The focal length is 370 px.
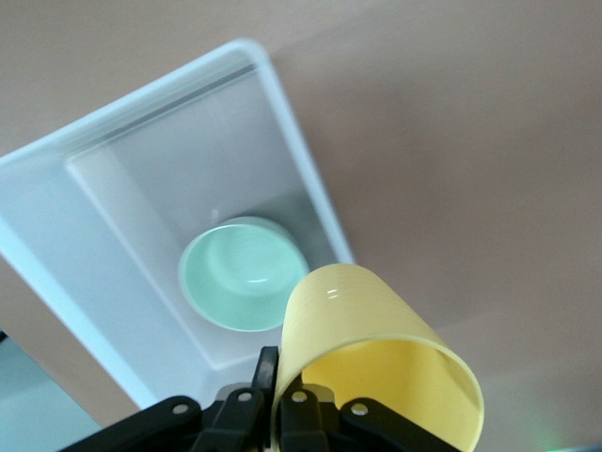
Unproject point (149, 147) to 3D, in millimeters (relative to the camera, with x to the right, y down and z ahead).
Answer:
(-142, -76, 333)

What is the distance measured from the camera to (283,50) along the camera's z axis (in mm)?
292

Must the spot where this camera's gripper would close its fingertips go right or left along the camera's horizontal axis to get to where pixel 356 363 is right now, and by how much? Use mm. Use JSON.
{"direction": "right", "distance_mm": 42}

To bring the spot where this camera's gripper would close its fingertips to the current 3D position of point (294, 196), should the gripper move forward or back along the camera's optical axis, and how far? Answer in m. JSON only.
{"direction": "forward", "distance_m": 0.187}

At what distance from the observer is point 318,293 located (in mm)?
175

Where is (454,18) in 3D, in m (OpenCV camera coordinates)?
(0.116, -0.163, 0.278)

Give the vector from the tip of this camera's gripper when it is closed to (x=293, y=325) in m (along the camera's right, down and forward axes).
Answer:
(0.005, -0.019, 0.000)

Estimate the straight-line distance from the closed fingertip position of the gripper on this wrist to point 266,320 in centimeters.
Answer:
24.2

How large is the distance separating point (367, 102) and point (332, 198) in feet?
0.303

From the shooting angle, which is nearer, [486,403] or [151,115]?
[151,115]

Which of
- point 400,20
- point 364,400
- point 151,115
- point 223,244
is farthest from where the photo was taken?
point 223,244

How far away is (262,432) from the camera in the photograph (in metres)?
0.120

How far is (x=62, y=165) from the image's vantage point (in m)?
0.342

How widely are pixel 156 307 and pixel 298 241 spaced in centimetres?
18.8

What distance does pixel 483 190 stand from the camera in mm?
344

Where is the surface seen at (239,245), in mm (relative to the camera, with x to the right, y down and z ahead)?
(-66, 16, 375)

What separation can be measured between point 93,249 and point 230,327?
0.164 meters

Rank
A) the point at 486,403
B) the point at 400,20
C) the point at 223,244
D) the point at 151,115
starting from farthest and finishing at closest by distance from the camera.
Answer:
the point at 486,403 > the point at 223,244 > the point at 151,115 > the point at 400,20

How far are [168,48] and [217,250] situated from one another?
18.9 centimetres

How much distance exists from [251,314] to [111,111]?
0.243 metres

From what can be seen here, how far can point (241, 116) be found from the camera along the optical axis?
31.7 cm

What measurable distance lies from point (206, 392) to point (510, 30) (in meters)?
0.499

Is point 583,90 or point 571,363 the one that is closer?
point 583,90

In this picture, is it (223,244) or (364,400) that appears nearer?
(364,400)

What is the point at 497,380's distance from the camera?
1.515 feet

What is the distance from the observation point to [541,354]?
0.439 meters

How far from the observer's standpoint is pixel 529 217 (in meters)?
0.356
